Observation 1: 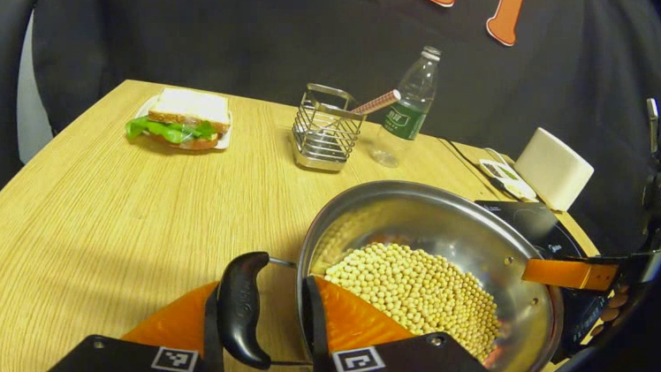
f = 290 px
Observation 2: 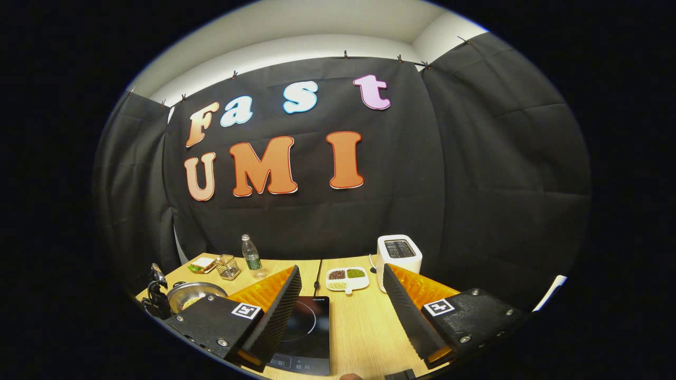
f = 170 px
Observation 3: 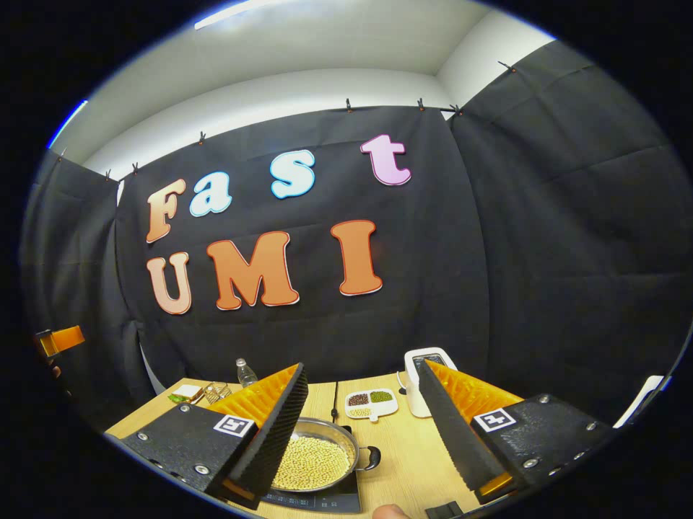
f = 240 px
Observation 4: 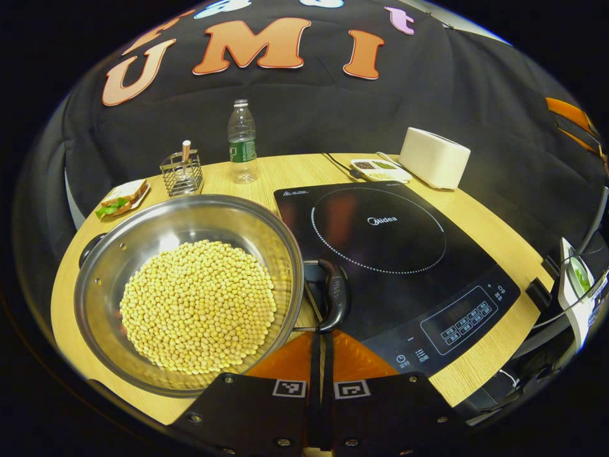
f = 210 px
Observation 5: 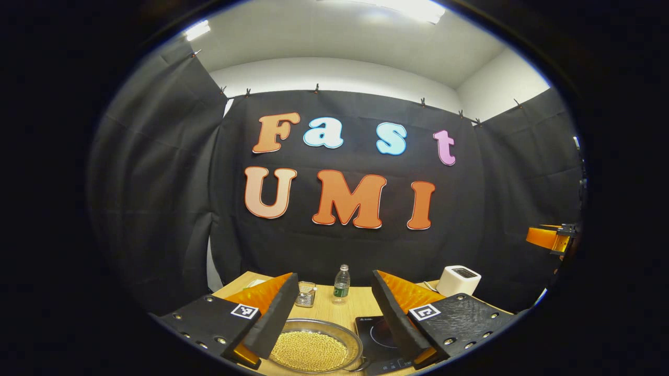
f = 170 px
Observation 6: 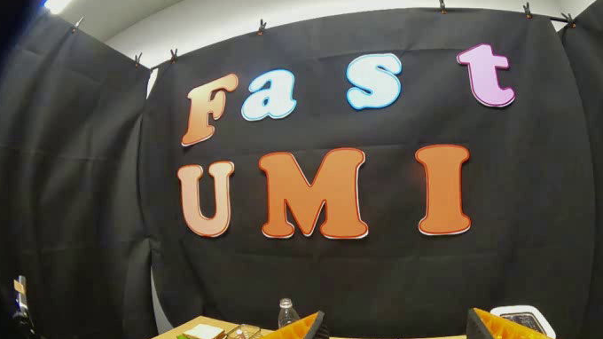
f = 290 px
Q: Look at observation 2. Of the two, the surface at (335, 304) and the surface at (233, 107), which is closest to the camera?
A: the surface at (335, 304)
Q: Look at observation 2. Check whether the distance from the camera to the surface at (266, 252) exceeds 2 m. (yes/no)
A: no
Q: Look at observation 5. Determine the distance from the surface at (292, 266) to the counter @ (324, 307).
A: about 0.339 m
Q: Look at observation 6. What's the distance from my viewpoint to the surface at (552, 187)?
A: about 0.610 m
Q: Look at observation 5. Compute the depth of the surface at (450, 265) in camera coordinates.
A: about 0.705 m
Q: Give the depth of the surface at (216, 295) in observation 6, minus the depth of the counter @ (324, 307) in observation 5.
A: 0.454 m
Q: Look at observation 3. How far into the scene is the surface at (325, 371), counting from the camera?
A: about 0.820 m
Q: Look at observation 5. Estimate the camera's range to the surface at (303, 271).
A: about 0.801 m
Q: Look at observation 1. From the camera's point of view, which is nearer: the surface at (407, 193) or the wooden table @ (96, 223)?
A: the wooden table @ (96, 223)
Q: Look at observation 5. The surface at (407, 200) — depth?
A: about 0.827 m
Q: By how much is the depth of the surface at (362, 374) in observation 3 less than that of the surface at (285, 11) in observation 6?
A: 0.367 m
